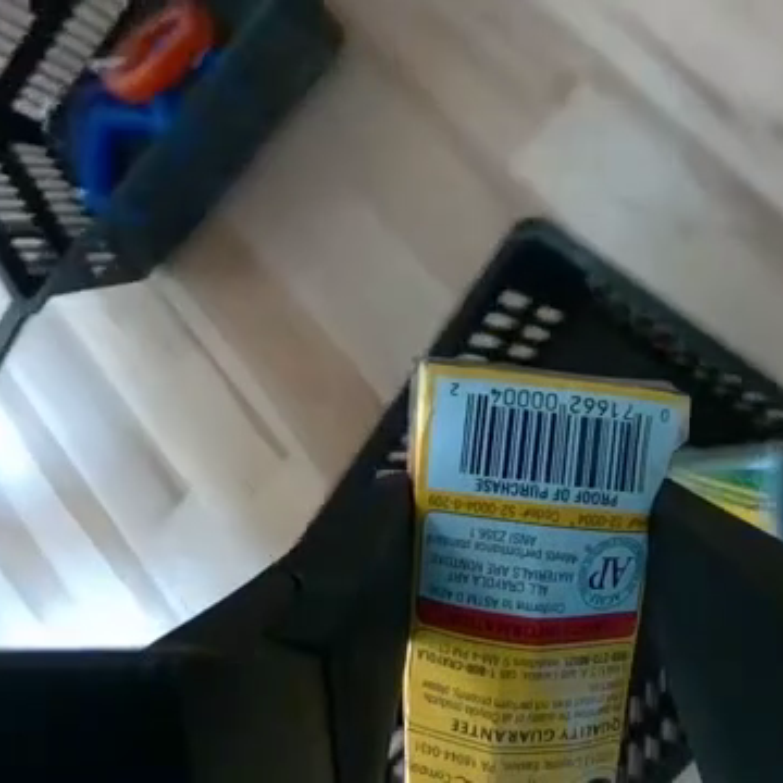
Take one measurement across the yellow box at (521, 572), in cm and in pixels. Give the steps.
True size ≈ 3.1 cm
Endpoints: (415, 570), (645, 576)
Size in pixels = √((645 − 415)² + (576 − 570)²) = 230 px
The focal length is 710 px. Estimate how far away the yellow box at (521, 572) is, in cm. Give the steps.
Depth = focal length × true size ÷ size in pixels = 710 × 3.1 ÷ 230 = 9.6 cm
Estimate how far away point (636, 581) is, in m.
0.10
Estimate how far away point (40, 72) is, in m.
0.28
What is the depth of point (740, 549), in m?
0.08
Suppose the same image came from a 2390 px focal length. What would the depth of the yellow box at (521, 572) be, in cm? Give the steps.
Depth = focal length × true size ÷ size in pixels = 2390 × 3.1 ÷ 230 = 32.2 cm
